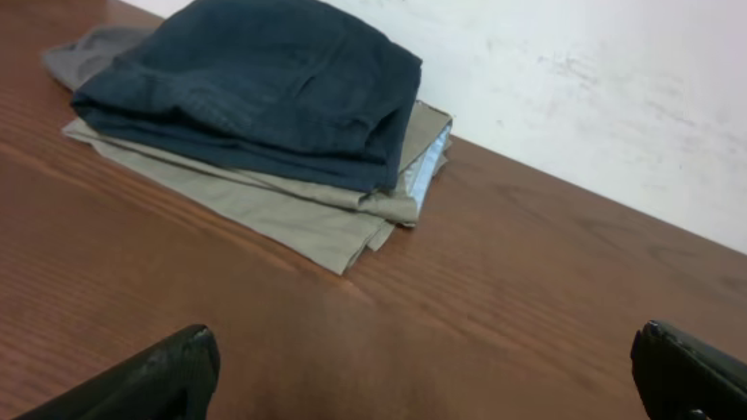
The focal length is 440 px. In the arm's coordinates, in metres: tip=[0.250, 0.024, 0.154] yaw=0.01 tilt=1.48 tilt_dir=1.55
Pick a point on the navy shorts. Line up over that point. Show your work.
Navy shorts: pixel (249, 76)
Going straight down, the gripper lands: below the image
Error right in the image ≈ -0.143 m
Error up in the image ≈ 0.341 m
Image right, in the arm's axes = (cos(yaw), sin(yaw)) = (cos(0.01), sin(0.01)) = (1.000, 0.010)
Image up, in the arm's axes = (-sin(yaw), cos(yaw)) = (-0.010, 1.000)
Move = error right * image right + error up * image up = -0.143 * (1.000, 0.010) + 0.341 * (-0.010, 1.000) = (-0.146, 0.340) m
Target = tip + move = (0.250, 0.024) + (-0.146, 0.340) = (0.104, 0.364) m
Distance to move = sqrt((-0.146)^2 + 0.340^2) = 0.370 m
Lined up already (within 0.02 m)? 0.370 >= 0.02, so no
